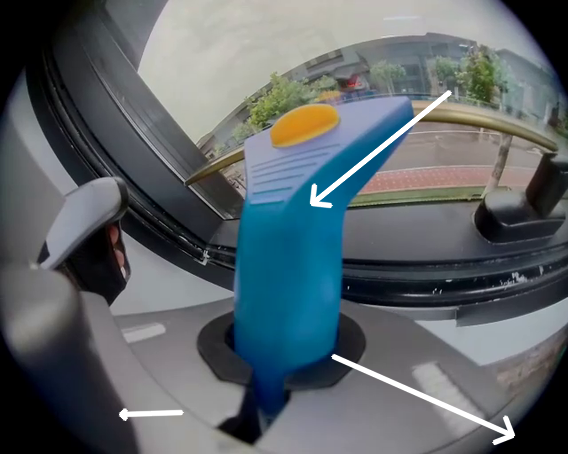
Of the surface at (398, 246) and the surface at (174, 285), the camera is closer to the surface at (398, 246).
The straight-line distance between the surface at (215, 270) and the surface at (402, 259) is 11.5 inches.
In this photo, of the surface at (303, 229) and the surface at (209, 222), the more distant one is the surface at (209, 222).
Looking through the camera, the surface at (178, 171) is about 6.9 inches away.
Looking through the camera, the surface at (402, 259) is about 3.2 inches away.
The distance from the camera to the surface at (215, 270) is 9.7 inches.
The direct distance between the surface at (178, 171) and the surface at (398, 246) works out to 11.6 inches.
